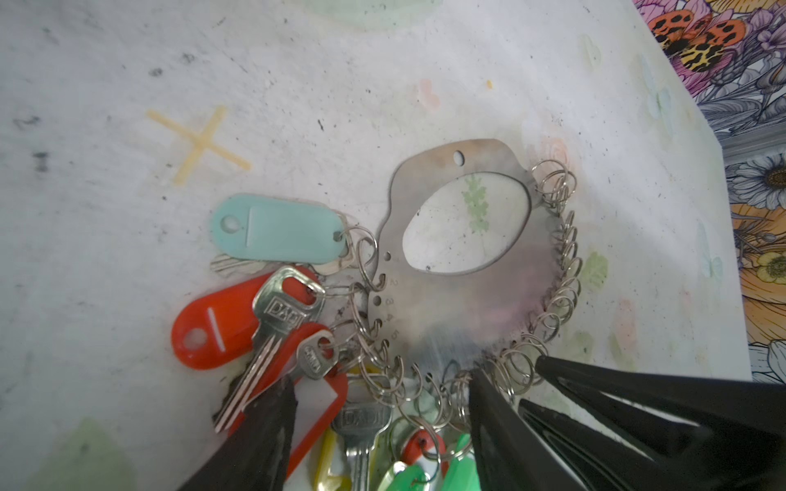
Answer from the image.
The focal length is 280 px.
Say the move that gets the fingers lined up with the white label at (315, 407).
1: left 2.4 cm and down 0.9 cm 2: right 2.4 cm and down 0.9 cm
1: left 2.4 cm and down 0.9 cm
Left or right of the gripper: the faded yellow cross at (199, 144)?
1: right 2: left
2: left
So how far away from us is the white label at (315, 407) in this picture?
1: 5.0 cm 2: 2.5 cm 3: 10.0 cm
3: 10.0 cm
The faded yellow cross at (199, 144): how far in front of the fingers, along the direction the hand points?
1: 4.1 cm 2: 7.4 cm
1: 4.1 cm
